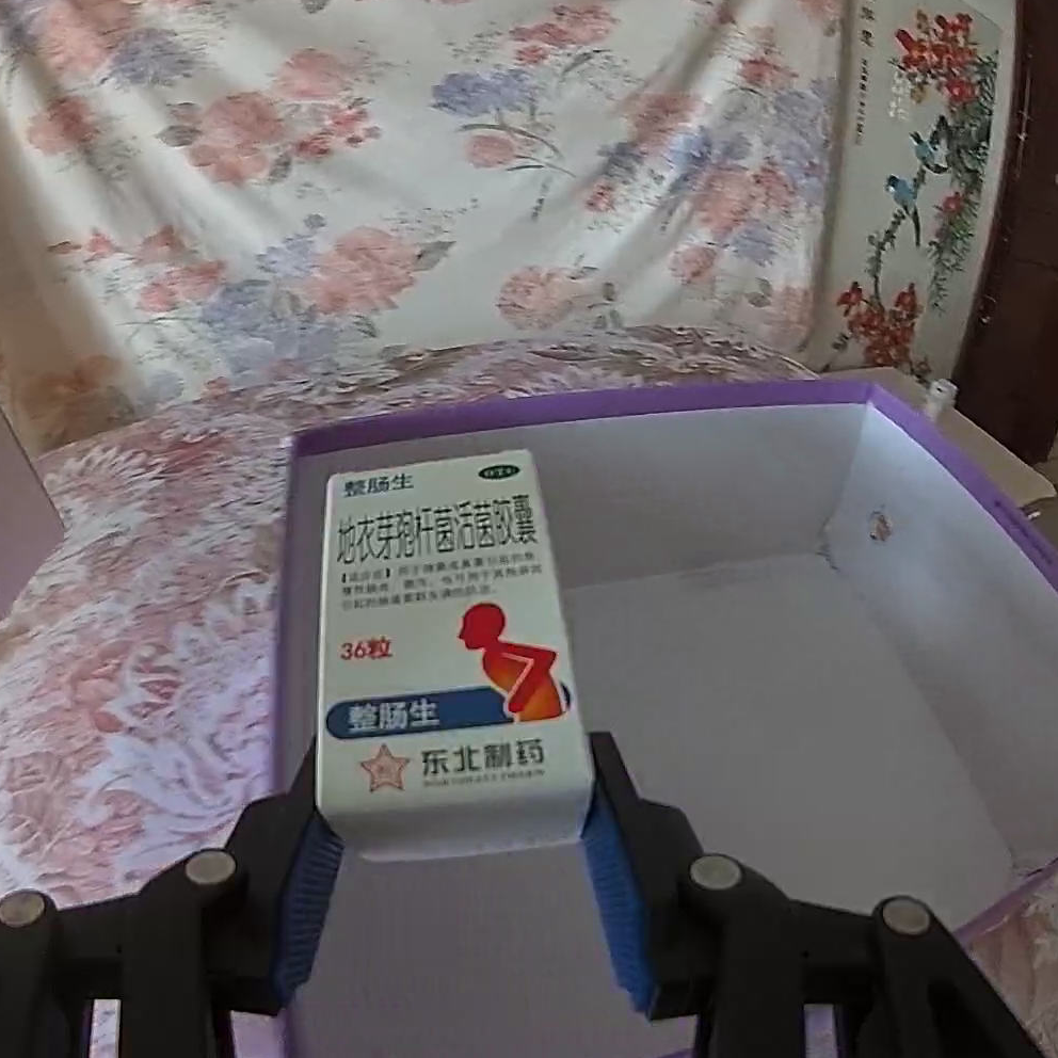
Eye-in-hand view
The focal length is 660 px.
### Tell me how far it is between the white medicine box @ (447, 655) and the purple container @ (1008, 664).
314 mm

### Could you tell me the width of the white medicine box?
39 mm

### which one is more distant the purple container or the white medicine box
The purple container

